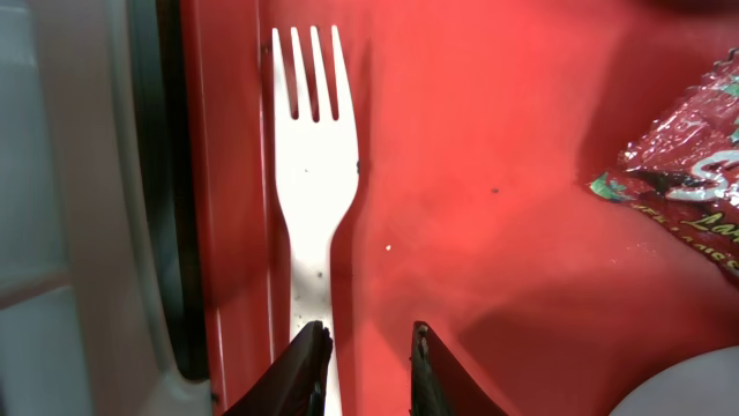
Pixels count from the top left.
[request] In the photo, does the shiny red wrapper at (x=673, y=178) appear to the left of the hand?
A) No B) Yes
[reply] A)
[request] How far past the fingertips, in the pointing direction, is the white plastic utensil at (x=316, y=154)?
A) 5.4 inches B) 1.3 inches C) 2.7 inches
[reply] B)
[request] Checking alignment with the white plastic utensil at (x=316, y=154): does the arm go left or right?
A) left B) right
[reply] A)
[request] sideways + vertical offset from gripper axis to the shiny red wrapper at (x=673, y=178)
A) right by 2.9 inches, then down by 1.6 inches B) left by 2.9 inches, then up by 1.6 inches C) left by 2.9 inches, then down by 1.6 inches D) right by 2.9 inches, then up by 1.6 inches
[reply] D)
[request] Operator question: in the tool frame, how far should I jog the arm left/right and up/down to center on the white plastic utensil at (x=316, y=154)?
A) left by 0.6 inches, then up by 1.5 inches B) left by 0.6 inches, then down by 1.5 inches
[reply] A)
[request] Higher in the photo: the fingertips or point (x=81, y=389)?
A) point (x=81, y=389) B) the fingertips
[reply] B)
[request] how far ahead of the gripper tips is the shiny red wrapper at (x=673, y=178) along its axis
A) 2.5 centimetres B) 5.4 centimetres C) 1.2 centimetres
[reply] C)
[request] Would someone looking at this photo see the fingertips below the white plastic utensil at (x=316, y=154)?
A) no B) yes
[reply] B)
